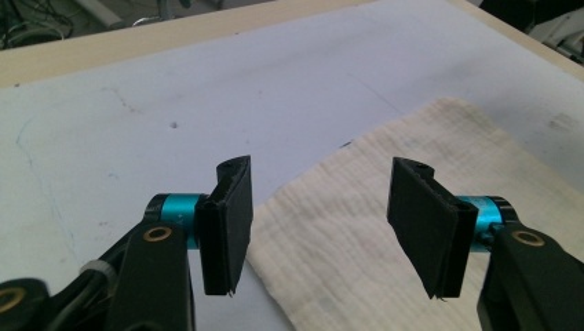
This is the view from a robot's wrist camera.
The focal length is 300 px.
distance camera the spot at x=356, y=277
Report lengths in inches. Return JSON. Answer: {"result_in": 7.5}
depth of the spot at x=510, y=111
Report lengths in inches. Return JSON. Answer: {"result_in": 13.4}
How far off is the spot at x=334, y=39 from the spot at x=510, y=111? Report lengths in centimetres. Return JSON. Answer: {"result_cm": 22.0}
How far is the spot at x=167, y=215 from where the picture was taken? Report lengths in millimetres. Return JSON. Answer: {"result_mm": 78}
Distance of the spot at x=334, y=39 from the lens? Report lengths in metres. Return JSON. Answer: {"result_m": 0.360}
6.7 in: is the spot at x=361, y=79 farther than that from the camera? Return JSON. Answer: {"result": true}
